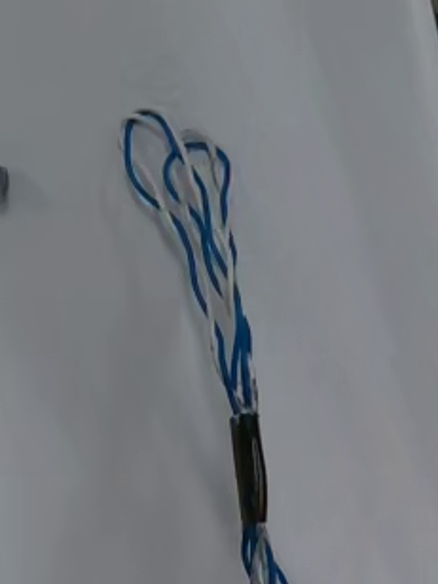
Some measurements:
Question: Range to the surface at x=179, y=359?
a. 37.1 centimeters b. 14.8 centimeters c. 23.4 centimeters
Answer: b. 14.8 centimeters

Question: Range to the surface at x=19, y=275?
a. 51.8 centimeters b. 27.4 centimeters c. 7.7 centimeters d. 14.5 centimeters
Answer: d. 14.5 centimeters

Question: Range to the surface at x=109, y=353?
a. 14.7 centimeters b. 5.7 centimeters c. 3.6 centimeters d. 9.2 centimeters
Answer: a. 14.7 centimeters

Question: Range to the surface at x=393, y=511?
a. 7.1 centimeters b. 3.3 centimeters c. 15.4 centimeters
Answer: c. 15.4 centimeters

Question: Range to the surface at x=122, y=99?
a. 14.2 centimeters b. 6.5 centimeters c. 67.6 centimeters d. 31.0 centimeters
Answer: a. 14.2 centimeters

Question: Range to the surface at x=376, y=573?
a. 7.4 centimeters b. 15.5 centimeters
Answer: b. 15.5 centimeters

